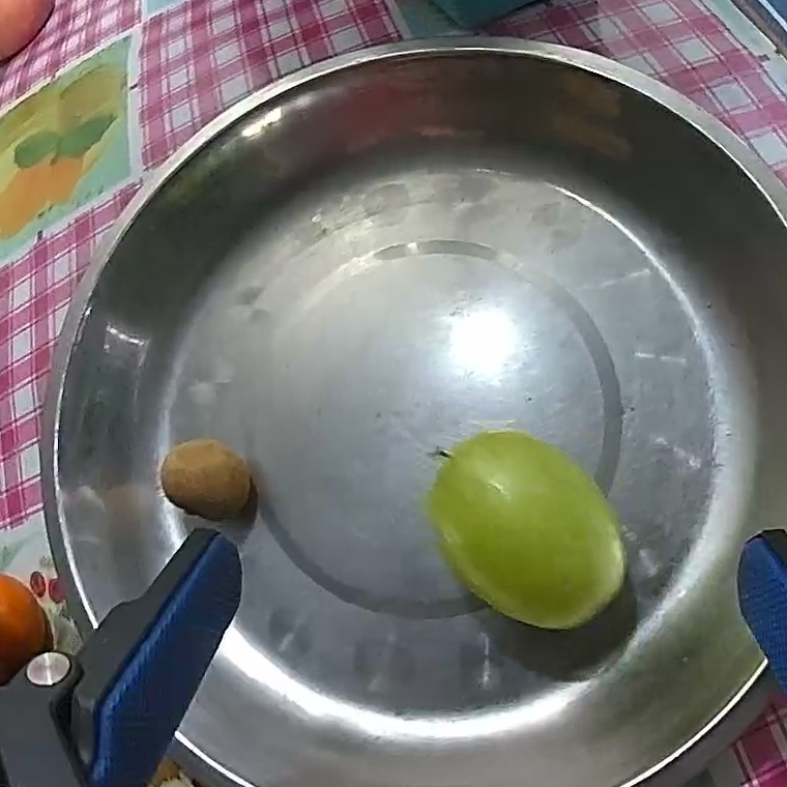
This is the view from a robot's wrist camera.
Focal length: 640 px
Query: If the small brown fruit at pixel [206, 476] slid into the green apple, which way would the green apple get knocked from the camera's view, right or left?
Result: Right
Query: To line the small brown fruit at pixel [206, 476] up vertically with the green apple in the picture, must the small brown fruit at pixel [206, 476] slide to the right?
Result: Yes
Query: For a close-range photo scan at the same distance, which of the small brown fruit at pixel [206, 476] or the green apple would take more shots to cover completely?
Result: The green apple
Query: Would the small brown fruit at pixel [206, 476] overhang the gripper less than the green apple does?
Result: Yes
